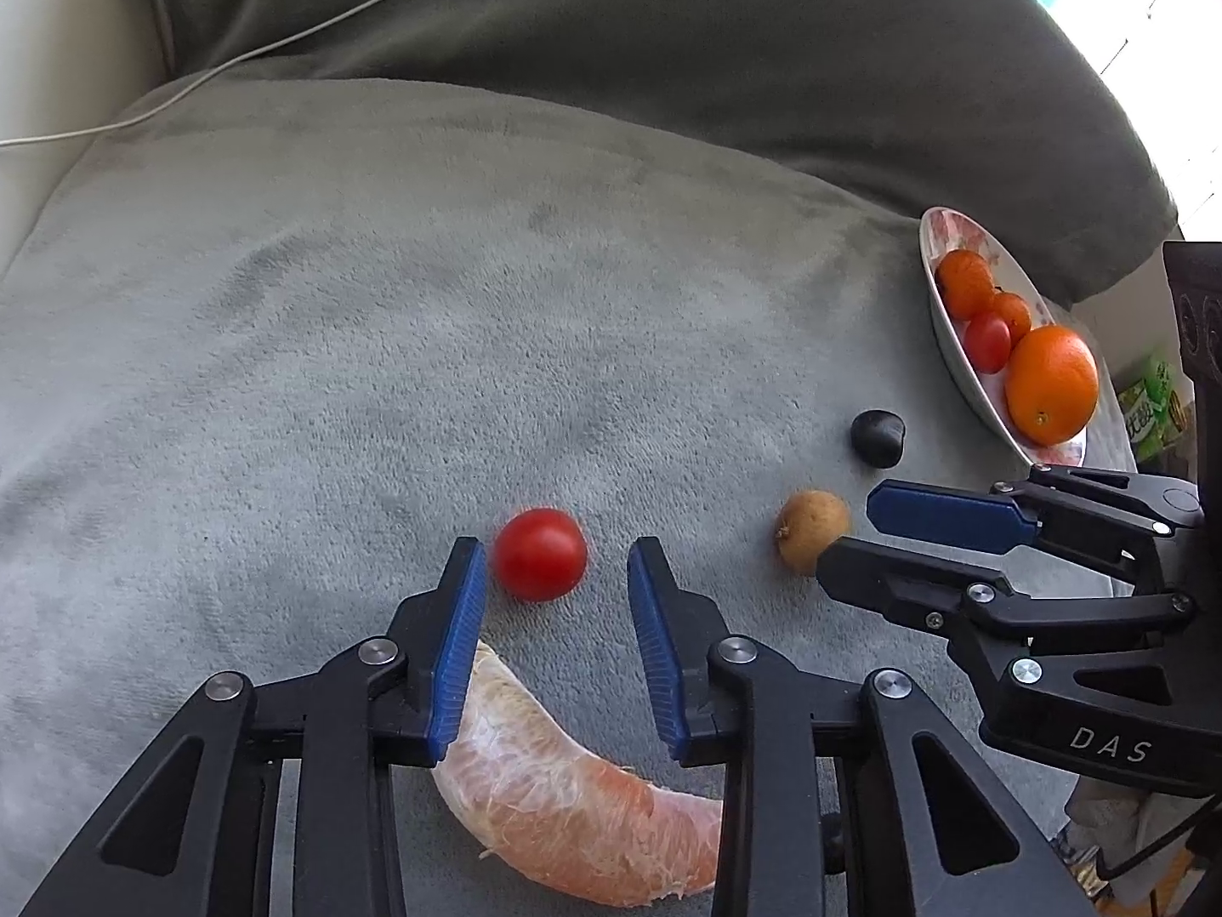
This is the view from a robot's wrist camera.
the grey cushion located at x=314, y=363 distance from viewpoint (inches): 5.9
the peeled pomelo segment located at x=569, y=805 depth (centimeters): 9.8
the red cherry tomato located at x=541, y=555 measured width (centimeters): 2.6
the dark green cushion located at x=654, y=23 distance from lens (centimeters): 20.7
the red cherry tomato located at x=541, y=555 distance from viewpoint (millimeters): 128
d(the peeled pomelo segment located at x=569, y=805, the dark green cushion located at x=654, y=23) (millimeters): 313
